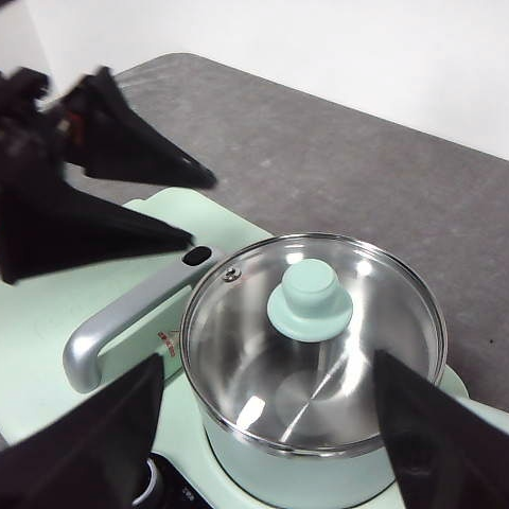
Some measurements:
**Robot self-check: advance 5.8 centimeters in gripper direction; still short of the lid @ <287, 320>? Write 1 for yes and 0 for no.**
1

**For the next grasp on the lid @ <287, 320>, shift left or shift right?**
Right.

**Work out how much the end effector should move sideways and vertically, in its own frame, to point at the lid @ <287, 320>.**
1.1 centimeters right; 5.9 centimeters down.

